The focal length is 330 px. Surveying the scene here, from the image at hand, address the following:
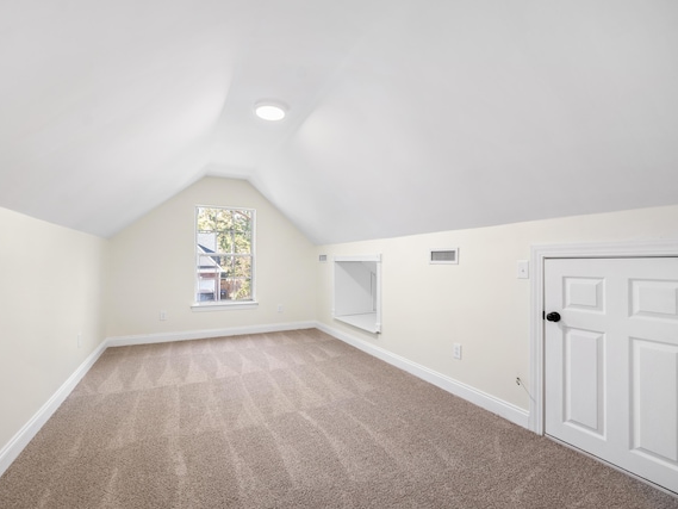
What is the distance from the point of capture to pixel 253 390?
117 inches

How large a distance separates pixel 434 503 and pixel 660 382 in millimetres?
1318

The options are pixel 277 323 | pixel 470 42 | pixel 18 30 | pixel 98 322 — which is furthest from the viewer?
pixel 277 323

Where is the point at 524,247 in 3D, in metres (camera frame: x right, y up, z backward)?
(1.30, 0.05, -2.36)

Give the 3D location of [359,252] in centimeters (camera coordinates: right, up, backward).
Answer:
(26, 3, -435)

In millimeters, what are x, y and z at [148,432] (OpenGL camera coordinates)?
(-1288, -1197, -2240)

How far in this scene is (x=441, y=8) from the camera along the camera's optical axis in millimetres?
1463

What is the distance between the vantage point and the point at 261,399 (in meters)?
2.77

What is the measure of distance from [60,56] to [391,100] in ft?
5.40

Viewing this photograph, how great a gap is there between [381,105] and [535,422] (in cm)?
234

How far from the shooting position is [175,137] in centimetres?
252

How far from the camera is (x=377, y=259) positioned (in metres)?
3.96

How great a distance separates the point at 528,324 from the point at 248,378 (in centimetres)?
249

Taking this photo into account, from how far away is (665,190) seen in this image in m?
1.65

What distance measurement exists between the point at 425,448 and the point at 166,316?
3.96m

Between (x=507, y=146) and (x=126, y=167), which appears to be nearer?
(x=507, y=146)

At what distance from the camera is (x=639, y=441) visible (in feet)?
5.92

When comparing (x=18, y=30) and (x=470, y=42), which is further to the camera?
(x=470, y=42)

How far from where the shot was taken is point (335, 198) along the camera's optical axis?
376cm

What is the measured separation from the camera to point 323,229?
479 centimetres

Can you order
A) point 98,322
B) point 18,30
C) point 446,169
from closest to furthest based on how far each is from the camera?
point 18,30, point 446,169, point 98,322

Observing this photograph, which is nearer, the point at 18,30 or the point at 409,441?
the point at 18,30

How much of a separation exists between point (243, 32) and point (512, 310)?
2413 mm
